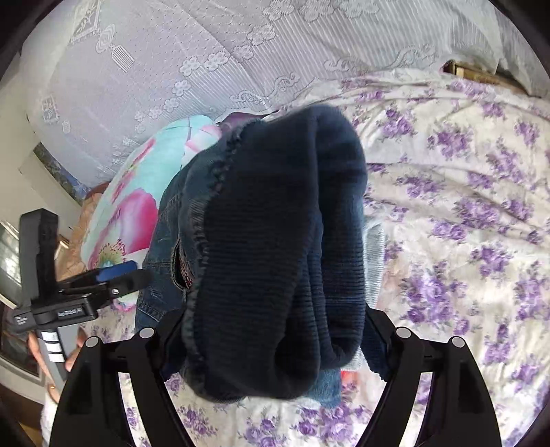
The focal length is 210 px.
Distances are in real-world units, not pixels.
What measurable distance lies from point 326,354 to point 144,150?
56.1cm

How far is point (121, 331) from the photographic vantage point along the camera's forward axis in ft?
1.04

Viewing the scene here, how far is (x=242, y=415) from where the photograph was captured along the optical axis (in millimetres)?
178

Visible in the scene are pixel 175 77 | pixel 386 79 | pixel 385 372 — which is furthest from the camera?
pixel 175 77

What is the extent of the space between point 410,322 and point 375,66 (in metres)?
0.33

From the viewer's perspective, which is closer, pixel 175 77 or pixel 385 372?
pixel 385 372

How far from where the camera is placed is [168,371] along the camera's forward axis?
0.06 metres

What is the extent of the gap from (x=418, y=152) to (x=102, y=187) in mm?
983

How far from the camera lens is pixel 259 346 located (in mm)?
64

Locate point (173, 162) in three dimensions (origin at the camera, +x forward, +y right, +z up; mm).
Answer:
(352, -196, 138)

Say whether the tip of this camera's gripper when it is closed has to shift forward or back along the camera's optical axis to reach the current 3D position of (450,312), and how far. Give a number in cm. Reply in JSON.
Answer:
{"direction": "forward", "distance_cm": 2.3}

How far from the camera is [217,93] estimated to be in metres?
0.35

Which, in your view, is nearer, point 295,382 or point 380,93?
point 295,382

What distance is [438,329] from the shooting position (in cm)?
15.0

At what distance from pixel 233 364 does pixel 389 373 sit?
5.7 centimetres

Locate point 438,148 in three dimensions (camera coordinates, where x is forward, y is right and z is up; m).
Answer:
(0.181, 0.193, 0.102)

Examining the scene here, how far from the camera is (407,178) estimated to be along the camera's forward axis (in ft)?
0.72

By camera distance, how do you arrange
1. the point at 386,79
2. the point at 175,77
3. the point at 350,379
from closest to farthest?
the point at 350,379 < the point at 386,79 < the point at 175,77

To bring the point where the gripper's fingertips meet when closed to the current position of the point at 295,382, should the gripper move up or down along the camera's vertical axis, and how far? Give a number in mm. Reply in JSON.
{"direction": "down", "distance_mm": 23}

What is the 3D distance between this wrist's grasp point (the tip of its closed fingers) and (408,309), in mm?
148

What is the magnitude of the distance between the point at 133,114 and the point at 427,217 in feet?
2.20

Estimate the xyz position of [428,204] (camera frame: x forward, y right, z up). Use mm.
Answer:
(200, 179, 36)

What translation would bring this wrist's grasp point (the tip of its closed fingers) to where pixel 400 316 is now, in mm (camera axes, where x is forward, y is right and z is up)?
(49, 125, -47)

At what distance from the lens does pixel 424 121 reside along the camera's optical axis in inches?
7.25

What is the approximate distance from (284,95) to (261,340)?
0.39 m

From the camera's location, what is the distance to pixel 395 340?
0.215 feet
